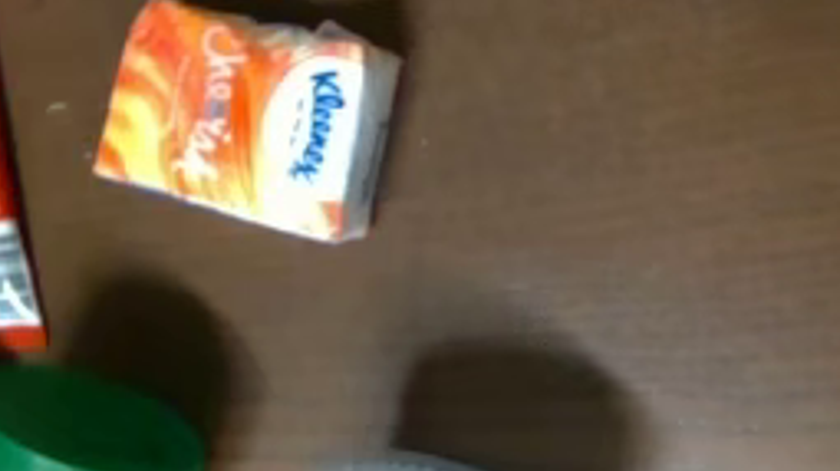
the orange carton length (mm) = 73
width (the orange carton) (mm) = 49
